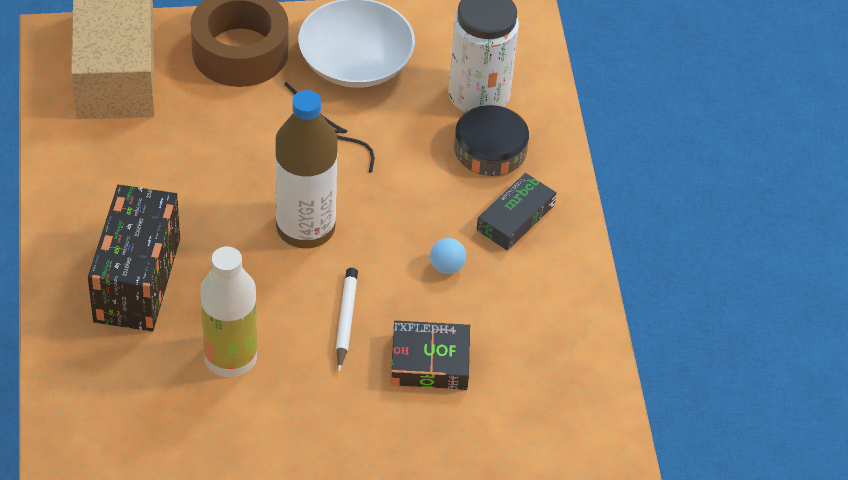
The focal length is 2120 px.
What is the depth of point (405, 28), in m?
2.534
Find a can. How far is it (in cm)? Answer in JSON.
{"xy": [491, 140], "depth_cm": 242.6}
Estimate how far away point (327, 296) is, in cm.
231.9
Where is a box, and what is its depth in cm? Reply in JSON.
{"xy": [113, 58], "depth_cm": 241.9}
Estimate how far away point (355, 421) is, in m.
2.219
